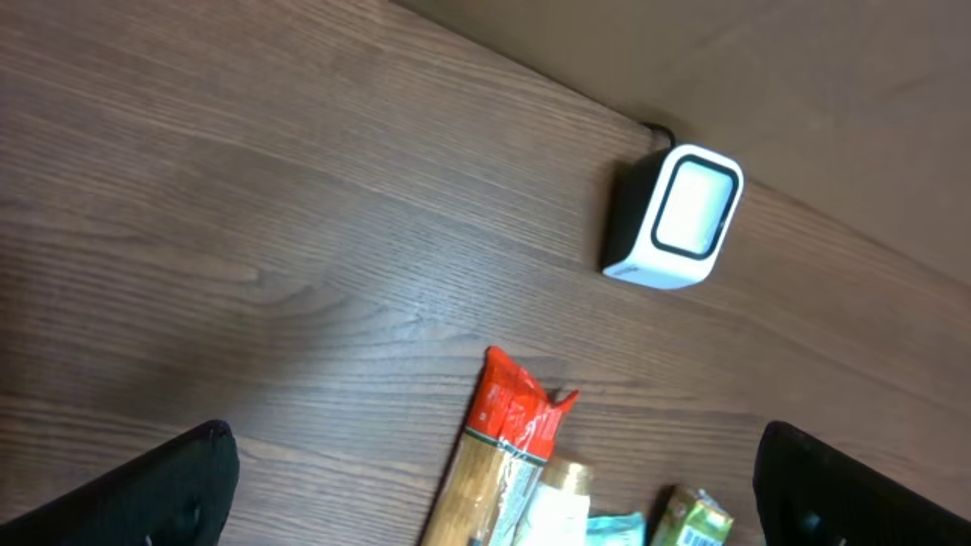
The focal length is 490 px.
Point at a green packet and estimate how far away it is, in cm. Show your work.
Location: (695, 520)
Edge pixels: (662, 515), (730, 515)
Size in pixels = 730 - 662 = 68 px
True size ~ 6.3 cm
Distance from the camera = focal length * true size / size in pixels = 490 * 6.3 / 68 = 45.4 cm
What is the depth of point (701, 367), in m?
0.524
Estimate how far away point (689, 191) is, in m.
0.427
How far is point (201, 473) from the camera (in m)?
0.086
